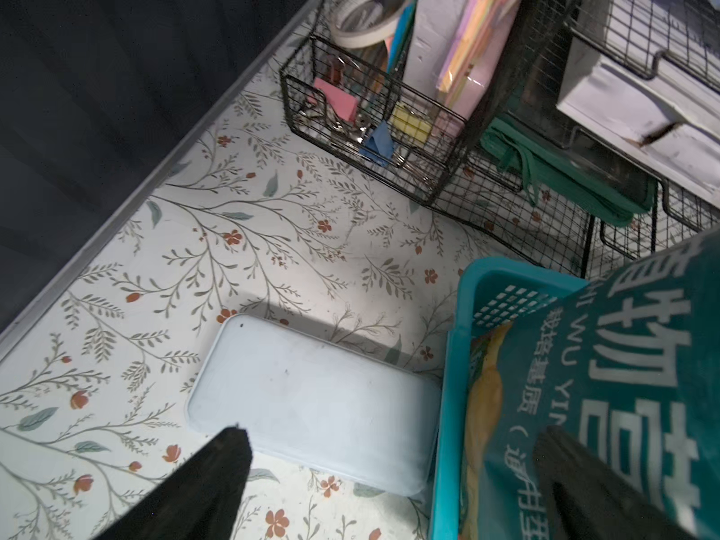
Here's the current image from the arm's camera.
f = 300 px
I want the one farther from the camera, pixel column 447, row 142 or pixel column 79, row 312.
pixel column 447, row 142
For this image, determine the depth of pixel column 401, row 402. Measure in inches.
10.7 in
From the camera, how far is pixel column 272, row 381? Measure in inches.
10.2 in
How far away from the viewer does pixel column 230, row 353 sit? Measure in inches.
10.5 in
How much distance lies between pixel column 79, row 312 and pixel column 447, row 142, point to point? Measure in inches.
15.4 in
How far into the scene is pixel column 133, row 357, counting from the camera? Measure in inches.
10.9 in
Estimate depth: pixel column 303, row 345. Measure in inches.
10.7 in
